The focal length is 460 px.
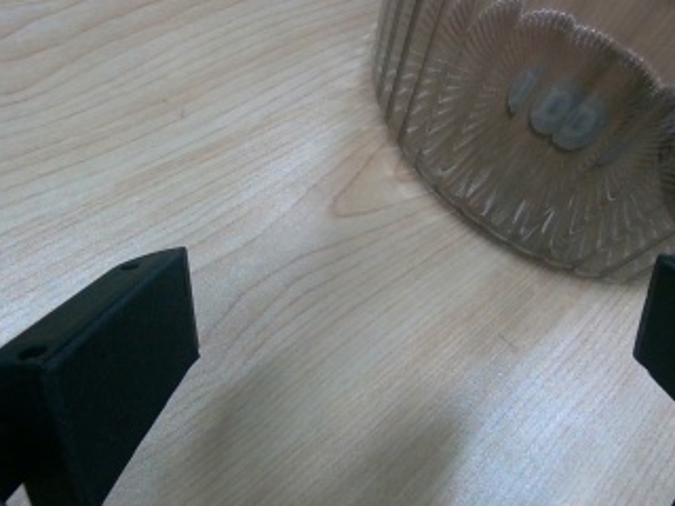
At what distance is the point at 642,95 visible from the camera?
100 mm

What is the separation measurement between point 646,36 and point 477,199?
0.217 ft

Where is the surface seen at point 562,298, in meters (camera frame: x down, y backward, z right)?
(0.015, -0.148, 0.075)

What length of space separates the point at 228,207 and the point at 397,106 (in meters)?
0.07

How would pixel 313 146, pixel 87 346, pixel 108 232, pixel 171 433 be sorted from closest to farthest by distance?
pixel 87 346 < pixel 171 433 < pixel 108 232 < pixel 313 146

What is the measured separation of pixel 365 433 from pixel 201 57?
5.71 inches

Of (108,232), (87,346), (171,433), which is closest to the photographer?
(87,346)

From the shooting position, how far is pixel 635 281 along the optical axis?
0.16 meters

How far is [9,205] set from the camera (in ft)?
0.44

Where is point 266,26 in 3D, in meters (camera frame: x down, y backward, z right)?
(-0.094, -0.192, -0.029)

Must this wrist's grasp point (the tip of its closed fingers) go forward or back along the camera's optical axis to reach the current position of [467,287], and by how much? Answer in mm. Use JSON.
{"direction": "forward", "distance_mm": 32}

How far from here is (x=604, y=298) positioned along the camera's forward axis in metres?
0.15

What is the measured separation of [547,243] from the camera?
0.14 metres

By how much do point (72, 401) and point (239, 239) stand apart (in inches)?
3.22

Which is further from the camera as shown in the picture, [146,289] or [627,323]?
[627,323]

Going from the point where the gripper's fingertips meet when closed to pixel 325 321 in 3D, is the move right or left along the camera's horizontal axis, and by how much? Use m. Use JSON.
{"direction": "left", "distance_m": 0.022}

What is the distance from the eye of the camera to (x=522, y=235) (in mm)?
148

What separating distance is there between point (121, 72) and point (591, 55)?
0.15m

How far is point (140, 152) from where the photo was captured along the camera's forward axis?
0.491 ft

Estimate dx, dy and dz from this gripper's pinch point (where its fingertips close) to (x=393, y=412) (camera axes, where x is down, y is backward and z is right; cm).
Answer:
(3.5, -0.9, -0.4)

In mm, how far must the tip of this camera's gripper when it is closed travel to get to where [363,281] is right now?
29

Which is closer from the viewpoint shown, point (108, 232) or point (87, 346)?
point (87, 346)

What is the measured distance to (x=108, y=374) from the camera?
0.07 m

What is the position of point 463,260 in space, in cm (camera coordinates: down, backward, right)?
(0.2, -14.9, 4.2)

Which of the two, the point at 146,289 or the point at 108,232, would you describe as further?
the point at 108,232

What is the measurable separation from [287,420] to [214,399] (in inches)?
0.75

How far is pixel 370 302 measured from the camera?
13.6 centimetres
